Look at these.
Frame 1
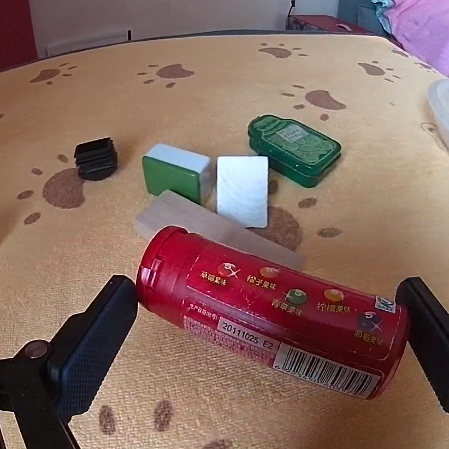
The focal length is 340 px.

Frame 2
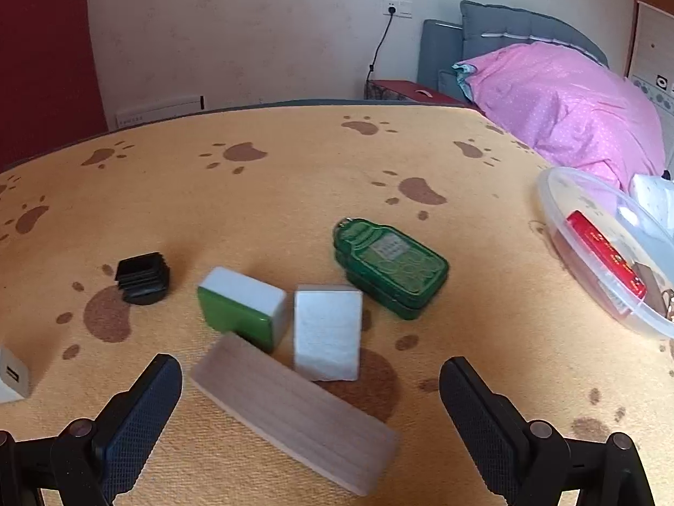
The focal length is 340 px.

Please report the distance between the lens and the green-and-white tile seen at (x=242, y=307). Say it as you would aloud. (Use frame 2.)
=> Fourteen centimetres.
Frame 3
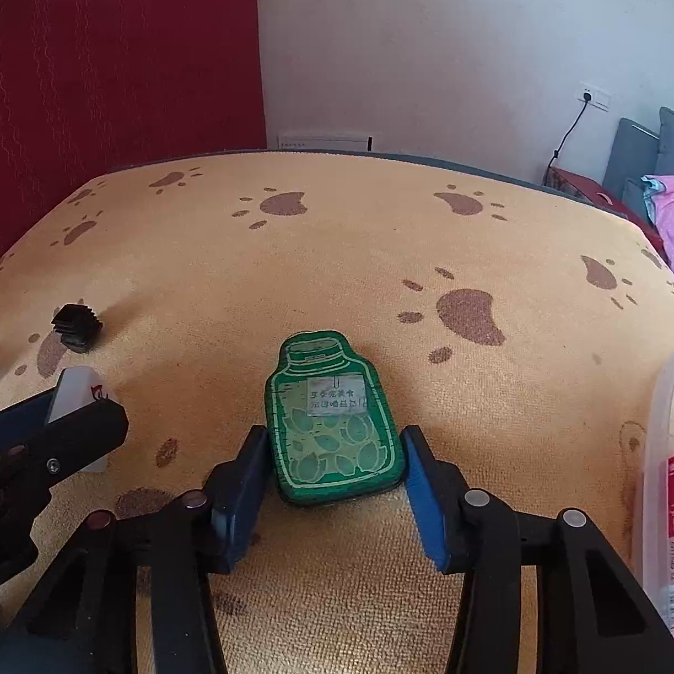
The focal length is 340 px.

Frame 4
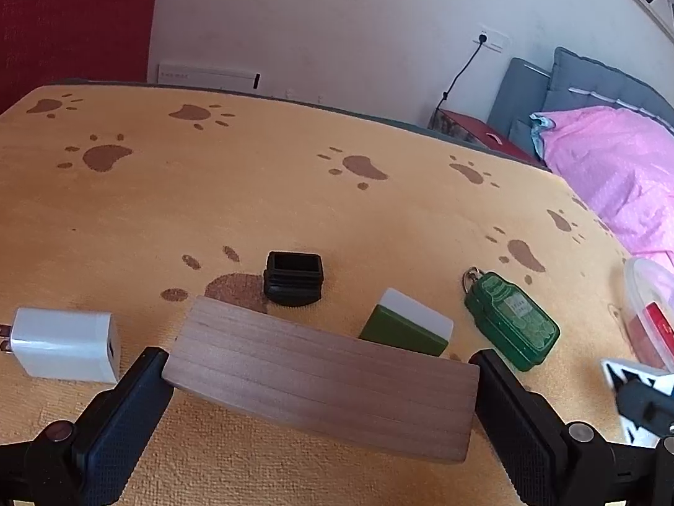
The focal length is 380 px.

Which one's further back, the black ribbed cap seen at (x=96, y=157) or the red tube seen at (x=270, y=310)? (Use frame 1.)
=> The black ribbed cap.
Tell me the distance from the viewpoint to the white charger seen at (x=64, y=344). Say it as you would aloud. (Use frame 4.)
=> Twelve centimetres.
